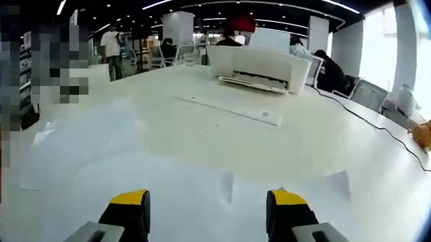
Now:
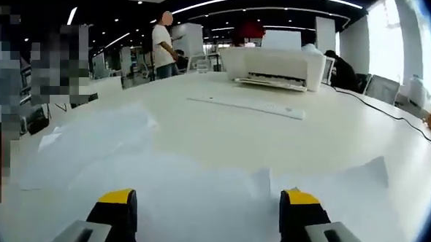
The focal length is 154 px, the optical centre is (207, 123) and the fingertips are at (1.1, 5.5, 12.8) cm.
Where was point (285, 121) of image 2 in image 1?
[260, 126]
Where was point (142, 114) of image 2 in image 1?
[129, 113]
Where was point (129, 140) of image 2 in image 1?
[118, 139]
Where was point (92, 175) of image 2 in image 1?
[87, 174]
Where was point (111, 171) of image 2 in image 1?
[104, 171]
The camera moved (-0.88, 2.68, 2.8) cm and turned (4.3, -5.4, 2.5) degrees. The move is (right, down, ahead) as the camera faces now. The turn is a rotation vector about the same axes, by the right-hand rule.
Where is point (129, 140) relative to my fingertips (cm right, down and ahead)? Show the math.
Same point in image 1: (118, 139)
Lens distortion: too large to triangulate
Depth by eye ~ 21.9 cm
Right of the camera ~ -12.3 cm
Down from the camera ~ 2.7 cm
From the fingertips = (right, down, depth) - fingertips = (-12.3, 2.7, 21.9) - (1.1, 5.5, 12.8) = (-13.4, -2.8, 9.1) cm
Between the fingers? no
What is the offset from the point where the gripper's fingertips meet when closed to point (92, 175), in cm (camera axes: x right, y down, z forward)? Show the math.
Same point in image 1: (87, 174)
Lens distortion: too large to triangulate
Depth by eye ~ 14.1 cm
Right of the camera ~ -14.1 cm
Down from the camera ~ 6.4 cm
From the fingertips = (right, down, depth) - fingertips = (-14.1, 6.4, 14.1) - (1.1, 5.5, 12.8) = (-15.2, 0.9, 1.3) cm
Between the fingers? no
